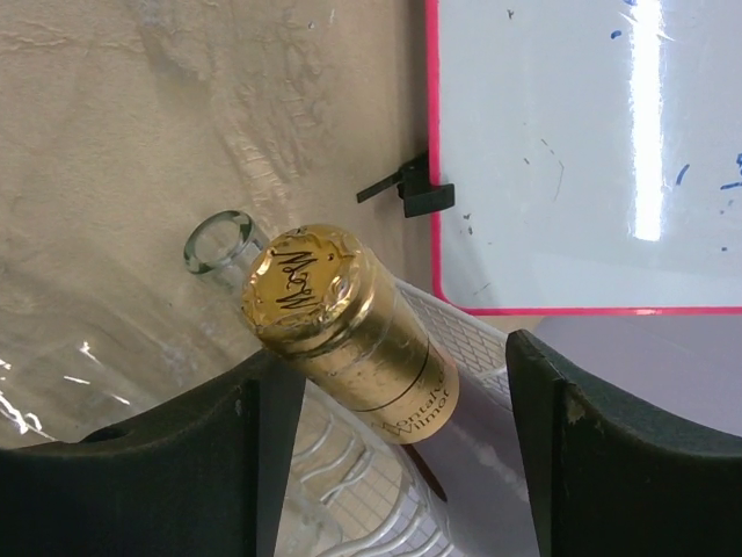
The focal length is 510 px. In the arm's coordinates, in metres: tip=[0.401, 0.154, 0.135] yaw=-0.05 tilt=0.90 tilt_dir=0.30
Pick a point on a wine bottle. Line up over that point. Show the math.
Wine bottle: at (356, 332)
Spot straight below the gripper: (213, 229)
Gap right in the picture ≈ -0.035 m, ignoring height (the point only appears right of the landing spot because of the viewpoint)
Gap up in the picture ≈ 0.035 m, ignoring height (the point only appears below the landing spot because of the viewpoint)
Picture right, in the arm's axes = (cos(yaw), sin(yaw)) = (cos(-0.05), sin(-0.05)) = (0.999, -0.050)
Picture up, in the arm's axes = (-sin(yaw), cos(yaw)) = (0.050, 0.999)
Move = gap right × picture right + gap up × picture up = -0.035 × (0.999, -0.050) + 0.035 × (0.050, 0.999) = (-0.033, 0.037) m
New position = tip + move = (0.401, 0.154) + (-0.033, 0.037) = (0.368, 0.191) m
Length of the move = √((-0.033)² + 0.037²) = 0.050 m
Lined up before moving (within 0.02 m)? 0.050 ≥ 0.02, so no
